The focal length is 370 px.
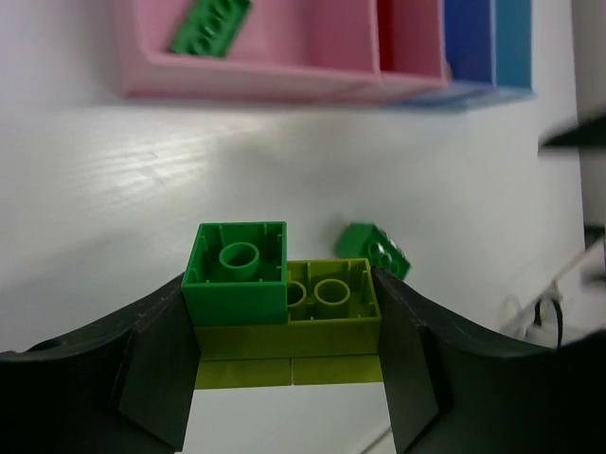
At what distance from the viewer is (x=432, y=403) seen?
0.077 metres

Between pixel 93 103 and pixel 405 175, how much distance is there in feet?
0.905

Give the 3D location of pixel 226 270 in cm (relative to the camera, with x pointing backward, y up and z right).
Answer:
(-12.3, -1.5, -2.7)

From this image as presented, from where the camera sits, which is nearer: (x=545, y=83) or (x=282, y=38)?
(x=282, y=38)

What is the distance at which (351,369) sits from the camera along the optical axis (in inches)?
5.33

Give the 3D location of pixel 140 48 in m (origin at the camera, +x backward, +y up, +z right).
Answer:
(-0.164, 0.080, -0.074)

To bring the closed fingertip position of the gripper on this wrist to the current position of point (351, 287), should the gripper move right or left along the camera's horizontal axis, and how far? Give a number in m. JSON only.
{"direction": "right", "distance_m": 0.024}

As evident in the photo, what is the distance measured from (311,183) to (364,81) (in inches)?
3.65

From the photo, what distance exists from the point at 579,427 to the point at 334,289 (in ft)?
0.316

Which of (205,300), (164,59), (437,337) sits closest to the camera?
(437,337)

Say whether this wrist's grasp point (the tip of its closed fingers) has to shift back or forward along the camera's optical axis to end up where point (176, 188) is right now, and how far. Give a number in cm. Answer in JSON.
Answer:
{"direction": "forward", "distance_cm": 9.5}

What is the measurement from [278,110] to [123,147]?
0.116m

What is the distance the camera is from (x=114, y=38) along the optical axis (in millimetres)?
218

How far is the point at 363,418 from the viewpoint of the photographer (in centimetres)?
35.8

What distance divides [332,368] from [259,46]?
0.234m

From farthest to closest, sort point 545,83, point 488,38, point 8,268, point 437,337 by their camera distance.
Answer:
point 545,83, point 488,38, point 8,268, point 437,337

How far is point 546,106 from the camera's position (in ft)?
1.793

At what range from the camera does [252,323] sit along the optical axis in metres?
0.124

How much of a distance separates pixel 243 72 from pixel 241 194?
0.095 meters

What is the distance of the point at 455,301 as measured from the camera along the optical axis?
0.437 metres

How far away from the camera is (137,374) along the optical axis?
83 millimetres

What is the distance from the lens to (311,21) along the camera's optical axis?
28.5 centimetres

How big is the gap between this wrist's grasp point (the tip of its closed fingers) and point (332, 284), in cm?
2.2

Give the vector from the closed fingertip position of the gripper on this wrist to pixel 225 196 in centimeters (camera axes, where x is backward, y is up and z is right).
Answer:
(-11.5, 4.1, -5.1)

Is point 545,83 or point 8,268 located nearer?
point 8,268

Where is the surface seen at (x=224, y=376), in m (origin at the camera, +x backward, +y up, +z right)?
(-0.138, -0.056, -0.031)

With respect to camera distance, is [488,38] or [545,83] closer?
[488,38]
